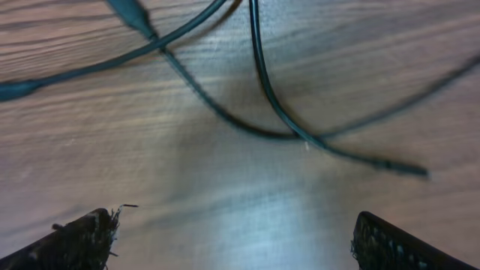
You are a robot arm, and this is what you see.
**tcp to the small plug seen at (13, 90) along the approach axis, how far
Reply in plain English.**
Moving straight along its axis, the tool tip reaches the level of the small plug seen at (13, 90) after 3.1in.

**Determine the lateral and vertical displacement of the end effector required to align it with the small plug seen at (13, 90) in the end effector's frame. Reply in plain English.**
In the wrist camera view, aligning the jaws with the small plug seen at (13, 90) takes a move of 5.7in to the left and 1.3in up.

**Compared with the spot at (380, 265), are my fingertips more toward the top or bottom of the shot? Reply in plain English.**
The fingertips are nearer the top of the shot than the spot at (380, 265).

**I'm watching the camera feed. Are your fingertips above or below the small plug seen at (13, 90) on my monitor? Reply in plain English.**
The fingertips appear below the small plug seen at (13, 90) in the image.

